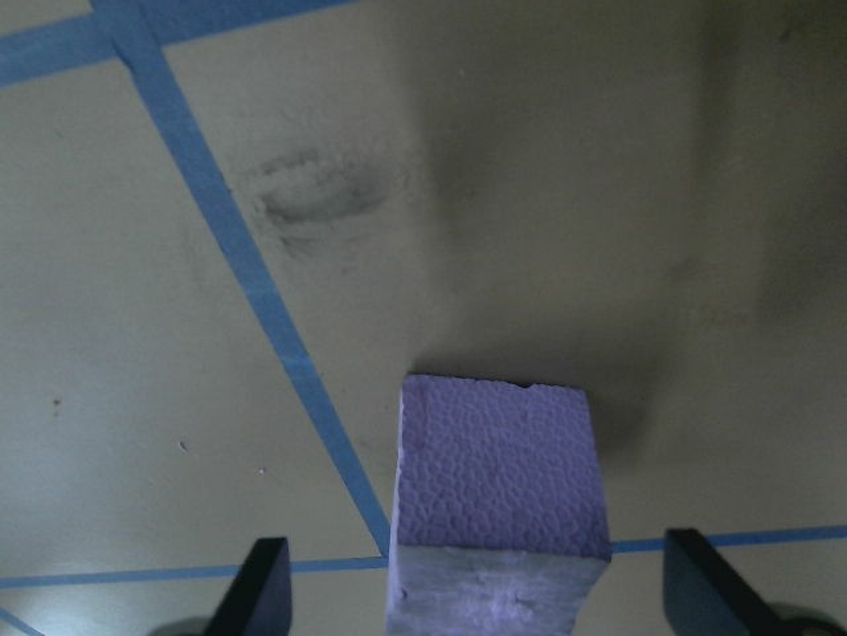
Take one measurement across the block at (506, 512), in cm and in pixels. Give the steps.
Real span ≈ 5.6 cm
Edges: (393, 504), (606, 519)
Span in pixels = sqrt((606 - 393)^2 + (519 - 504)^2) = 214 px
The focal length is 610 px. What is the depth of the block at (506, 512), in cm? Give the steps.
Depth = focal length * real span / span in pixels = 610 * 5.6 / 214 = 16.0 cm
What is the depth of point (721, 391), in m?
0.196
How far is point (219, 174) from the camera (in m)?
0.151
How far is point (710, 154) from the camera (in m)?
0.142
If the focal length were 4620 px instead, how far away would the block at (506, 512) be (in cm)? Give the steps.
Depth = focal length * real span / span in pixels = 4620 * 5.6 / 214 = 120.9 cm
